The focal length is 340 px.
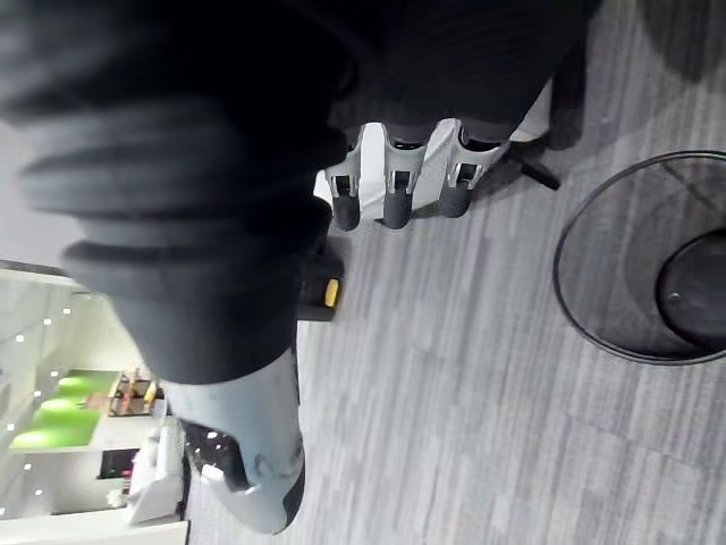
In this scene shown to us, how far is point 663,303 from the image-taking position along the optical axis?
545 millimetres

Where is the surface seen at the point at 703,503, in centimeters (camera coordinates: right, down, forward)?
(50.3, 31.8, 47.0)

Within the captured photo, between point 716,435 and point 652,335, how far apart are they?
15.8cm

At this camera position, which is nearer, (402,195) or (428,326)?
(402,195)

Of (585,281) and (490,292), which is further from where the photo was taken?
(490,292)

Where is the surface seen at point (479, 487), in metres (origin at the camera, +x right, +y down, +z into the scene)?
(0.292, 0.478, 0.794)

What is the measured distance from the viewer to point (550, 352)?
70.4 centimetres

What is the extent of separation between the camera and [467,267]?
37.33 inches

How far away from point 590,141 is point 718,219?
29.3 centimetres

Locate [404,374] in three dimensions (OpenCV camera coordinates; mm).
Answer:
(167, 301, 1126)

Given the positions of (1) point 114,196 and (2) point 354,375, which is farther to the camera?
(2) point 354,375

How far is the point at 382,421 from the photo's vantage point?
46.77 inches

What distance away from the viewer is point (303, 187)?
48 mm

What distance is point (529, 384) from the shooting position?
2.403ft

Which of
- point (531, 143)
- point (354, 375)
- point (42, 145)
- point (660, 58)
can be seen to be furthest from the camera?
point (354, 375)

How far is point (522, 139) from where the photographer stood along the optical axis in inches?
24.38

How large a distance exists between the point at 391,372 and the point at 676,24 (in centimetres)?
107.4

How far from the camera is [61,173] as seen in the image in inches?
1.50

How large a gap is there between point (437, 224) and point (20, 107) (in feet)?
3.710

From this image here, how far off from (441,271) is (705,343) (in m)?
0.618

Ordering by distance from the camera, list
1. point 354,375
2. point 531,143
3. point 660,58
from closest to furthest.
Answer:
point 660,58 → point 531,143 → point 354,375

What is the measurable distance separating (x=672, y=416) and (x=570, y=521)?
10.59 inches

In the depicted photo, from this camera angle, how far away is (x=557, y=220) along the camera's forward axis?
736 millimetres
